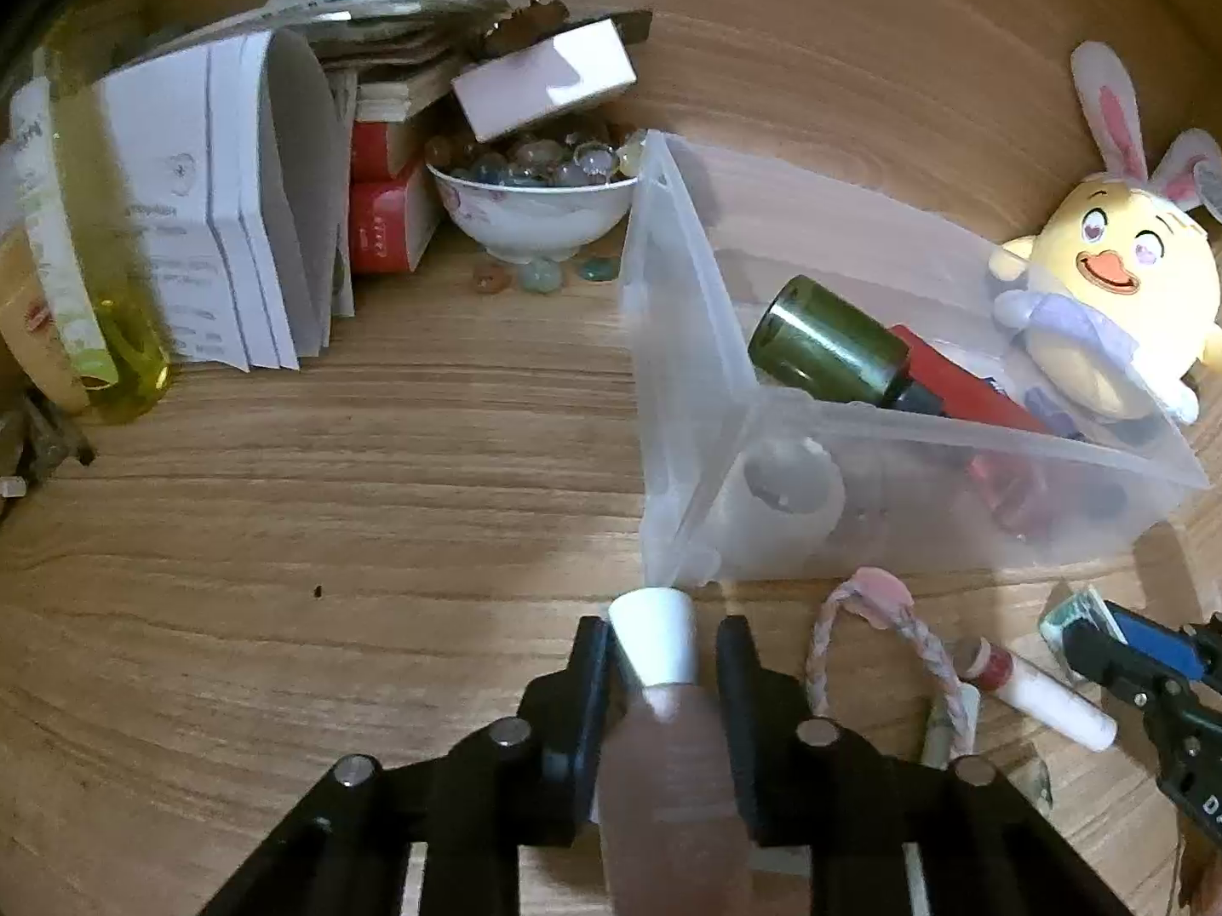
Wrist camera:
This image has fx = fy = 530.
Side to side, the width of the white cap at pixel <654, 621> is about 18 mm.
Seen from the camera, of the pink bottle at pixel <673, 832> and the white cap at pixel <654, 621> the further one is the white cap.
